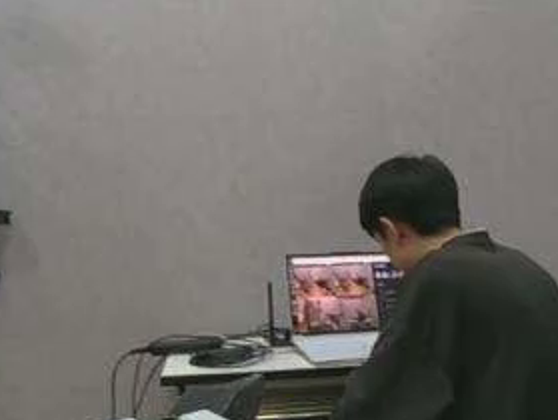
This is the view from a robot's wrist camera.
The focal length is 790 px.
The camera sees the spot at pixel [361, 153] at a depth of 2.43 m.
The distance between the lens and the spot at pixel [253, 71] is 2.42 m.
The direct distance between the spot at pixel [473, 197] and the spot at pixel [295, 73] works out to 0.68 m.
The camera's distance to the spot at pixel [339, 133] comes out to 2.44 m.
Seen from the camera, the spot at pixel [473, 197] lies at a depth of 2.44 m.
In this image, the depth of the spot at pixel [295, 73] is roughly 2.43 m.
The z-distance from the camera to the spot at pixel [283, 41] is 2.43 m.
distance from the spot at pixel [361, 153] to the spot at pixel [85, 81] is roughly 0.83 m
